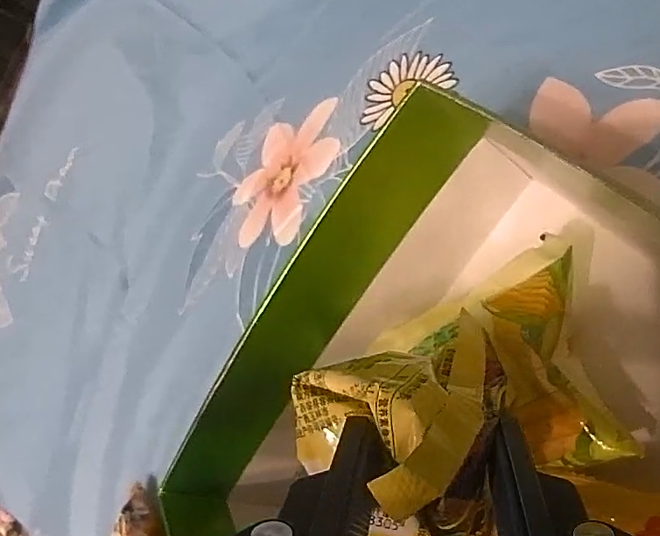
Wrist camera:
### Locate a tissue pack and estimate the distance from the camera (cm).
No tissue pack in view, so I can't say.

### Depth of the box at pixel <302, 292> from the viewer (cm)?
19.2 cm.

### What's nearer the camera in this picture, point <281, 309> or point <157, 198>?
Point <281, 309>.

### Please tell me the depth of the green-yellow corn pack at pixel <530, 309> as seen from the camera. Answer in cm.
15.4 cm.

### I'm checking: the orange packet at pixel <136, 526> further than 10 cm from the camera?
Yep.

